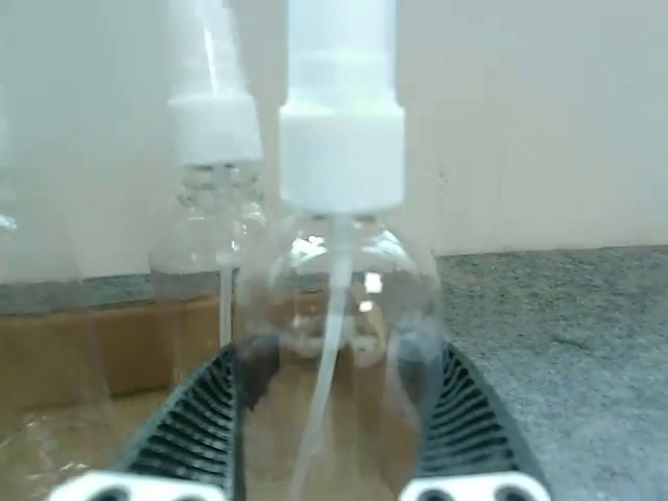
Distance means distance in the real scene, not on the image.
measured distance the spot at (193, 331) to the spot at (4, 118):
6.8 inches.
the spot at (237, 122) camera depth:
4.5 inches.
distance between the spot at (435, 128) and the spot at (511, 282):
4.0 inches.
the spot at (435, 128) rearward offset from the spot at (193, 331):
5.4 inches.
distance from camera to the spot at (511, 282):
11.2 inches.
more distant: the spot at (647, 392) or the spot at (452, 328):
The spot at (452, 328).
distance between the spot at (647, 392) and the spot at (237, 122):
8.0 inches.
